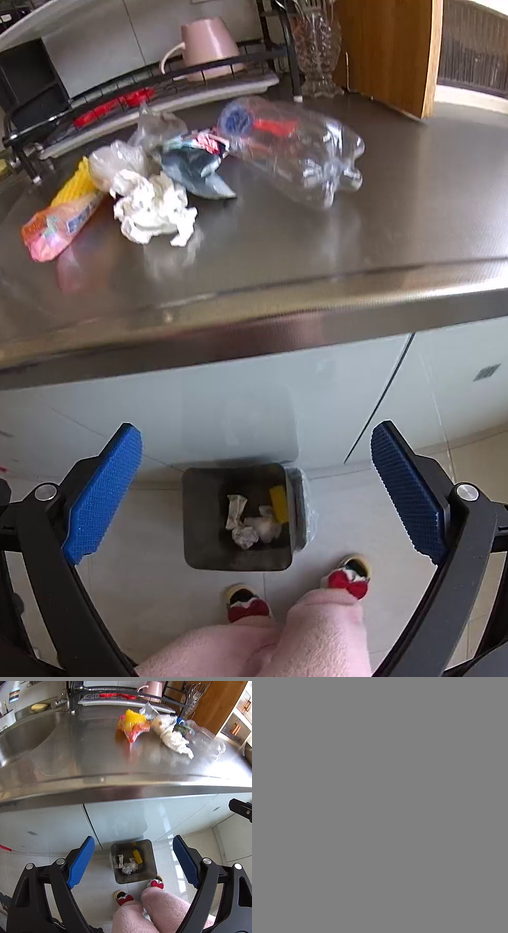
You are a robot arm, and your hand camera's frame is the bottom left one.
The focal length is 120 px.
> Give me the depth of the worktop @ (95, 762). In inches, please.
6.6
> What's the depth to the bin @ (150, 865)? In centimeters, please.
56.8
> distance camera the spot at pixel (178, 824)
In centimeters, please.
51.8
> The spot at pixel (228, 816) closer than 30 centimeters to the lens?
No
